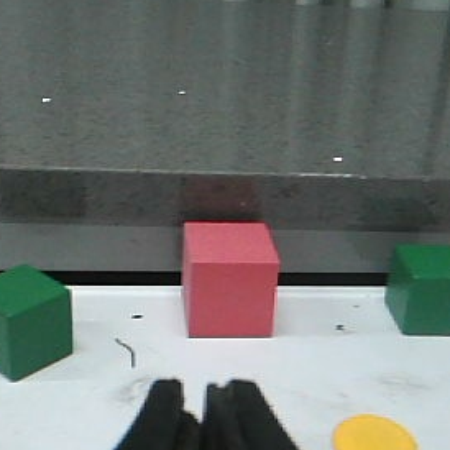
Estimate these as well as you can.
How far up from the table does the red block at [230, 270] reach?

59 millimetres

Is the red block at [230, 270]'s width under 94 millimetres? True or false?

true

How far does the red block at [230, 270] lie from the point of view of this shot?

530 millimetres

